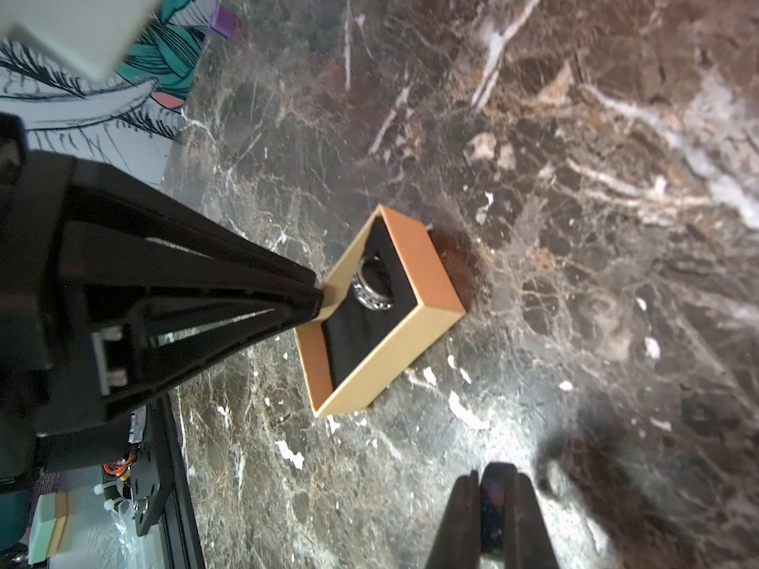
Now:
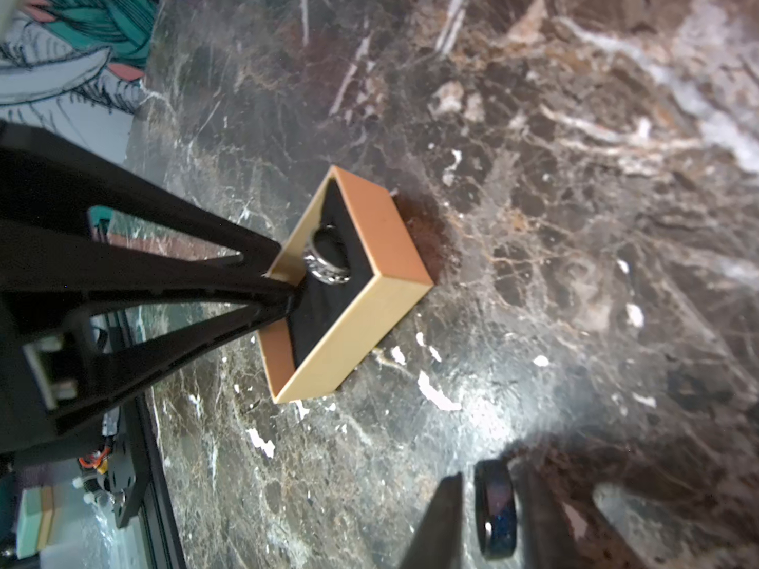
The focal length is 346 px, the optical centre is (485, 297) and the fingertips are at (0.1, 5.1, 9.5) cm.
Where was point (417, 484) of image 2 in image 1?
[445, 497]
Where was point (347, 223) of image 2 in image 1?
[392, 256]
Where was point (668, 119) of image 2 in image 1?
[681, 179]
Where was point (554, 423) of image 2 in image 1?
[578, 443]
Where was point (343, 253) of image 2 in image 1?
[385, 282]
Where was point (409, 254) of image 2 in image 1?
[445, 284]
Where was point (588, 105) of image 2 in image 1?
[610, 162]
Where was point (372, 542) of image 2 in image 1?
[399, 552]
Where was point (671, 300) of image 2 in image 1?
[685, 336]
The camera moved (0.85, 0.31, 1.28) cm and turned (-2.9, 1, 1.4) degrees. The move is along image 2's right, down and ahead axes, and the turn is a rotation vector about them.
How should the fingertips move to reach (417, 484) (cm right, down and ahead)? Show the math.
In image 1: (445, 497)
Lens distortion: small
Corrected for the turn = (445, 497) rotated by (2.9, -1, -1.4) degrees = (445, 476)
Shift in x = 445 − 417 = 28 px
Pixels from centre = 445 − 485 = -40 px
Depth = (focal length × move right − pixels from centre × move ahead) ÷ shift = (346 × 0.85 − (-40) × 1.28) ÷ 28 = (294.1 − (-51.2)) ÷ 28 = 345.3 ÷ 28 = 12.3 cm
Right of the camera ≈ -2.4 cm
Down from the camera ≈ 6.2 cm
Offset = (right, down, depth) − fingertips = (-2.4, 6.2, 12.3) − (0.1, 5.1, 9.5) = (-2.5, 1.1, 2.8) cm
Between the fingers? no
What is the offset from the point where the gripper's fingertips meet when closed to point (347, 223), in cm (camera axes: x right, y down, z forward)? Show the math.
In image 1: (392, 256)
Lens distortion: small
Corrected for the turn = (392, 256) rotated by (2.9, -1, -1.4) degrees = (384, 240)
Shift in x = 384 − 347 = 37 px
Pixels from centre = 384 − 485 = -101 px
Depth = (focal length × move right − pixels from centre × move ahead) ÷ shift = (346 × 0.85 − (-101) × 1.28) ÷ 37 = (294.1 − (-129.28)) ÷ 37 = 423.38 ÷ 37 = 11.4 cm
Right of the camera = (x − centre x) × depth ÷ focal length = (347 − 485) × 11.4 ÷ 346 = -4.5 cm
Down from the camera = (y − centre y) × depth ÷ focal length = (223 − 297) × 11.4 ÷ 346 = -2.4 cm
Offset = (right, down, depth) − fingertips = (-4.5, -2.4, 11.4) − (0.1, 5.1, 9.5) = (-4.6, -7.5, 1.9) cm
Between the fingers? no
